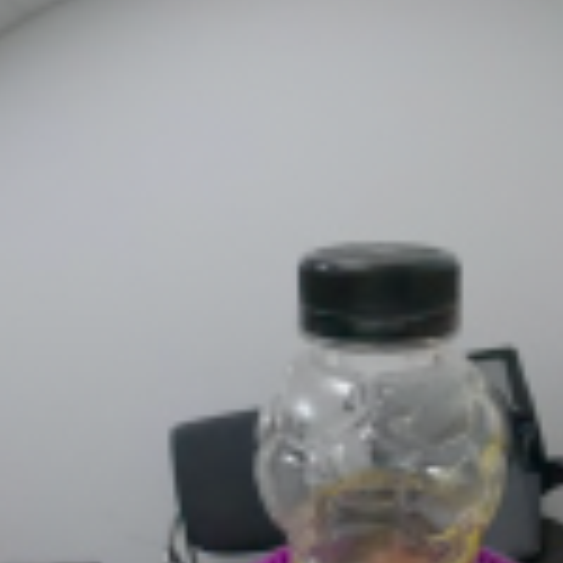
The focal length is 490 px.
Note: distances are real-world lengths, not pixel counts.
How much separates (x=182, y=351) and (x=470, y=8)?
1627mm

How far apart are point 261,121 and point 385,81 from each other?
44.1 centimetres

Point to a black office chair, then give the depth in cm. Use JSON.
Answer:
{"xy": [228, 481], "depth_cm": 127.4}

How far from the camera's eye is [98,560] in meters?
1.630

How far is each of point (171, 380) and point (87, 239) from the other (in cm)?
59.1

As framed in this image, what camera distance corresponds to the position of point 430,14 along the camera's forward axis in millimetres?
1581

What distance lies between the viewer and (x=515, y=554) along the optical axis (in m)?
0.827

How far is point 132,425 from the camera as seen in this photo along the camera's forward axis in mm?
1632

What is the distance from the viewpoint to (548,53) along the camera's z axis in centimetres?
152.8

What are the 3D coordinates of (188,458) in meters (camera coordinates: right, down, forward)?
(-0.280, 0.488, 1.323)

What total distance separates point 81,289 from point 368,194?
41.25 inches

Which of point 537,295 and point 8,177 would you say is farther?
point 8,177

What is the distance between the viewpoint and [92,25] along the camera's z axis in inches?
68.14

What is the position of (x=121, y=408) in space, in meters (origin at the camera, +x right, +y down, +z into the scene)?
(-0.582, 0.419, 1.639)

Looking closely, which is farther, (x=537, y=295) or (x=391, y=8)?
(x=391, y=8)

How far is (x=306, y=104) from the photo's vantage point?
1.610 metres

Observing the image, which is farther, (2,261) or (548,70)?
(2,261)

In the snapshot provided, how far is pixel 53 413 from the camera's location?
1.671 metres

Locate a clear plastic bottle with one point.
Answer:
[380, 492]
